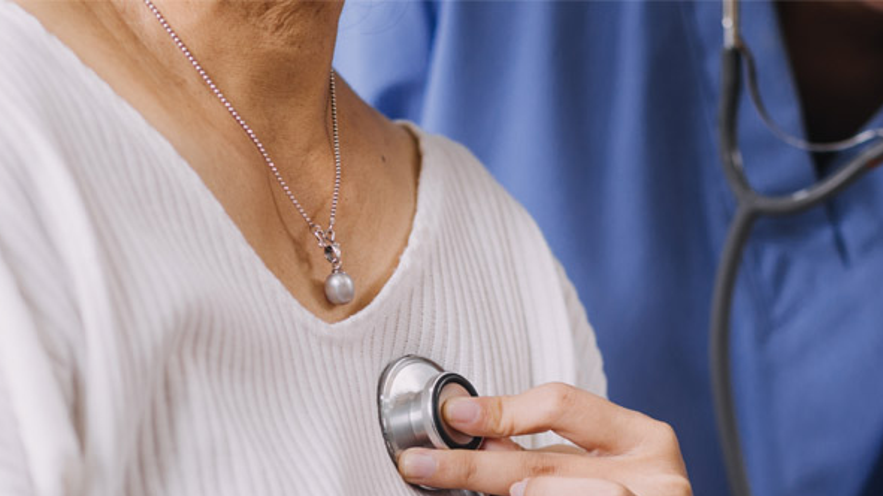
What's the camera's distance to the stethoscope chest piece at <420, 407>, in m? 0.692 meters
